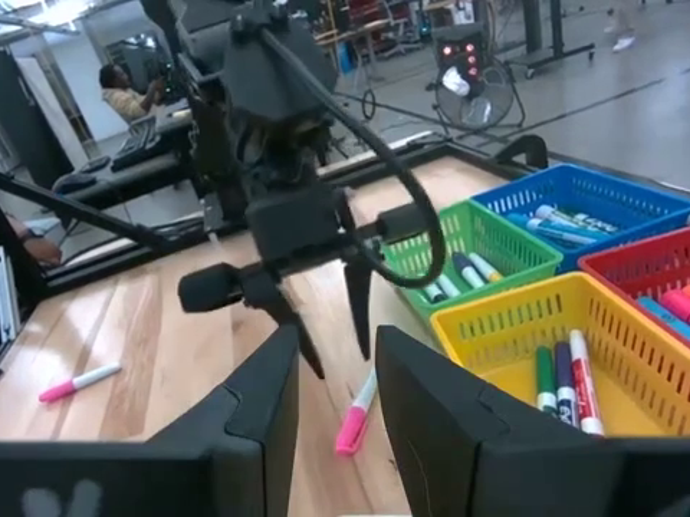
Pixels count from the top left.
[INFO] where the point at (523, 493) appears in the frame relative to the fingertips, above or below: Below.
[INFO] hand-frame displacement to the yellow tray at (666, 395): Right: 20.2 centimetres; down: 10.8 centimetres; forward: 12.3 centimetres.
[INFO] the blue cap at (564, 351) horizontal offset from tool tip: Right: 18.0 centimetres.
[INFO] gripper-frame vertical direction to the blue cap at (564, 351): Down.
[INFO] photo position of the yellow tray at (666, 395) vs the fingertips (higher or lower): Lower.
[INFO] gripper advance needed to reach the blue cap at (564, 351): 18.5 centimetres.
